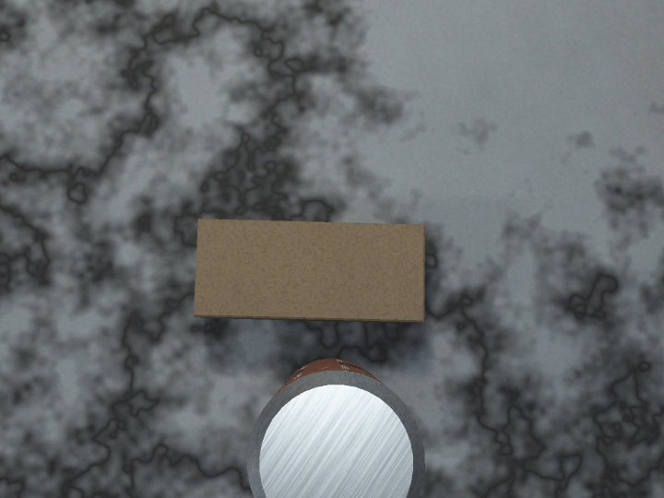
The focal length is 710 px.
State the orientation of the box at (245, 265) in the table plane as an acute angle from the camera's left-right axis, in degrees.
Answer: 1
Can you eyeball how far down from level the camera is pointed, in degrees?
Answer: 83
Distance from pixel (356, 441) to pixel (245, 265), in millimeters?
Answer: 131
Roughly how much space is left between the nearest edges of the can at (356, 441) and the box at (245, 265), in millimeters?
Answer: 18
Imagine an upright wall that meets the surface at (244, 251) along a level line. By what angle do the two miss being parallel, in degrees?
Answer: 90
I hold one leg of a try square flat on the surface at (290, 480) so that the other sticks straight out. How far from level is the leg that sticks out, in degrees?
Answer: 90
